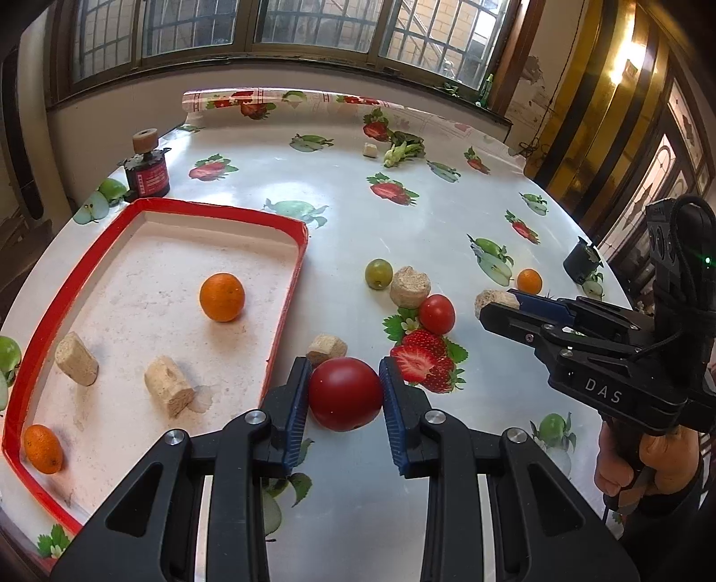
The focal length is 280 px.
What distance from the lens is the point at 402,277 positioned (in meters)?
0.23

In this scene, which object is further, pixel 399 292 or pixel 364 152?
pixel 364 152

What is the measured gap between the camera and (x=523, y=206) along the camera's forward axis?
0.50 m

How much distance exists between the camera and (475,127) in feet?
3.65

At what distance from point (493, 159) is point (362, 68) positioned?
77.3 cm

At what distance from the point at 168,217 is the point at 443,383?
0.31m

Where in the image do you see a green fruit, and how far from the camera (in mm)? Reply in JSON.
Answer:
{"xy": [378, 274], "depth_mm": 239}

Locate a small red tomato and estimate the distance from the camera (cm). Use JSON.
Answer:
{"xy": [437, 314], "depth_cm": 21.9}

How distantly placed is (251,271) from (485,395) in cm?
23.1

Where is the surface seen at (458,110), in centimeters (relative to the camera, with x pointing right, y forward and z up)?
(56.2, 105.6, 90.1)

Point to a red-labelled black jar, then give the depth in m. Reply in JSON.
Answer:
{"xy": [148, 172], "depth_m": 0.247}

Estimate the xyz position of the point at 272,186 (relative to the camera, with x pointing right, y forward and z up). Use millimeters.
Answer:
(-92, 331, 139)

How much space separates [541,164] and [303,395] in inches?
67.07

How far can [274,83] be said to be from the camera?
96.0 centimetres

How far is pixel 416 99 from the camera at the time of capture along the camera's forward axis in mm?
1032

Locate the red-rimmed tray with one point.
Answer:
(282, 308)

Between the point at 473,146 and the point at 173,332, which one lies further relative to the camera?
the point at 473,146

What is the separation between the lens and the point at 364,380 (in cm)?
10.5

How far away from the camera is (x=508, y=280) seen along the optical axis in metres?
0.31

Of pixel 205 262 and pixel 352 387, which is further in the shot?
pixel 205 262

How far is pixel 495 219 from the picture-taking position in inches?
16.20
